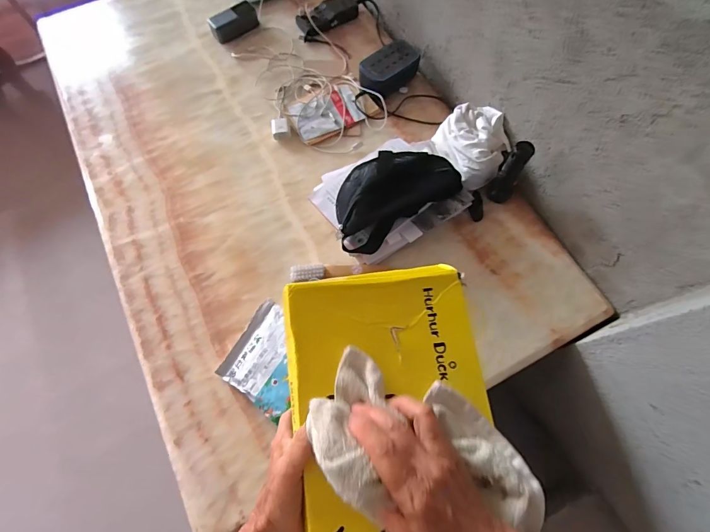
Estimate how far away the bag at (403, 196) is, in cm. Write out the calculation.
Endpoints: (342, 248), (455, 168)
Physical size ~ 29.0 cm
Size in pixels = sqrt((455 - 342)**2 + (248 - 168)**2) = 138 px
Focal length ~ 370 px
Distance from the camera = focal length * physical size / size in pixels = 370 * 29.0 / 138 = 77.8 cm
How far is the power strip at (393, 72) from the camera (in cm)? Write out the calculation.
Endpoints: (361, 86), (417, 49)
Physical size ~ 16.9 cm
Size in pixels = sqrt((417 - 361)**2 + (86 - 49)**2) = 67 px
Distance from the camera = focal length * physical size / size in pixels = 370 * 16.9 / 67 = 93.3 cm
